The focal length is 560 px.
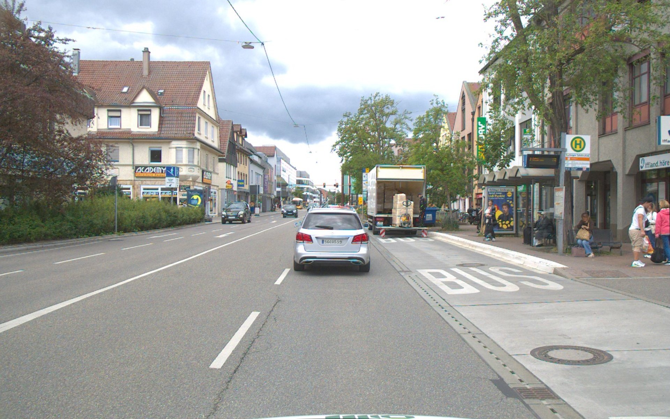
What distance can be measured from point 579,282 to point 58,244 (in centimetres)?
1925

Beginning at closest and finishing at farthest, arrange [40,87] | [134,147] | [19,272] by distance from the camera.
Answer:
[19,272], [40,87], [134,147]

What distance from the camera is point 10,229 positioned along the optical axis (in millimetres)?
20215

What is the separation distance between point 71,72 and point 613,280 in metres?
19.6

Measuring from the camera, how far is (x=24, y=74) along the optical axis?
2160 centimetres

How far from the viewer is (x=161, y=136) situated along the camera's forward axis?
5172 cm

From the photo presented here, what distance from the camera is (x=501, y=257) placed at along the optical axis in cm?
1636

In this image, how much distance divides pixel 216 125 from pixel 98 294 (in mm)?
54774

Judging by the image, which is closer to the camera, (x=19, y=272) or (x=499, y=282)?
(x=499, y=282)

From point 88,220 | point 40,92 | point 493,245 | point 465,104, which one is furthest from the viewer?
point 465,104

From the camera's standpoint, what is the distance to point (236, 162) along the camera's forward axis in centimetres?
7545

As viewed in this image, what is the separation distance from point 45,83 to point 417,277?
590 inches

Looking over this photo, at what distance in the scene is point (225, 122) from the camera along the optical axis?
72.7 meters

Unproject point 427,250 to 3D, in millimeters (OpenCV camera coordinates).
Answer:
(2982, 1453, 19202)

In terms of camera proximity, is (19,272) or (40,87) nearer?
(19,272)

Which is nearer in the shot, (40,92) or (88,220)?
(40,92)

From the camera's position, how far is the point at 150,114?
52176 mm

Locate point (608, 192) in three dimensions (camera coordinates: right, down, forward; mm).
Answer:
(13467, -629, 28327)

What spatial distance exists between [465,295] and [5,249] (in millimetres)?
16718

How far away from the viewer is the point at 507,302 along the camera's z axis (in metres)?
9.09

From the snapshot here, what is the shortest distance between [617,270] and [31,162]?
2407 cm

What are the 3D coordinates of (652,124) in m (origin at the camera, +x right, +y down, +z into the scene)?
(10.36, -2.60, 18.73)

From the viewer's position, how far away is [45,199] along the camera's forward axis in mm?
26946
